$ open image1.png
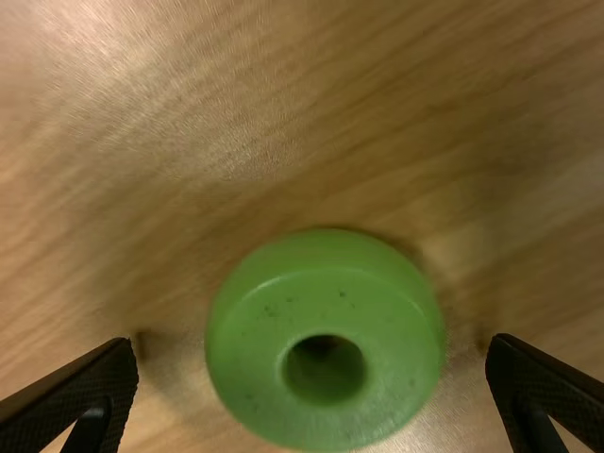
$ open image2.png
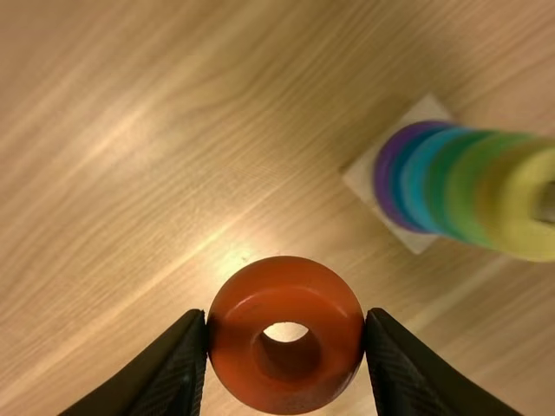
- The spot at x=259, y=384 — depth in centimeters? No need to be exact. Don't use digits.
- Nine centimetres.
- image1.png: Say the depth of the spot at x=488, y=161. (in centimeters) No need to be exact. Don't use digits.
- Eight centimetres.
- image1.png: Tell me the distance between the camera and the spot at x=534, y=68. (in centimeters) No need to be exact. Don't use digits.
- Seven centimetres.
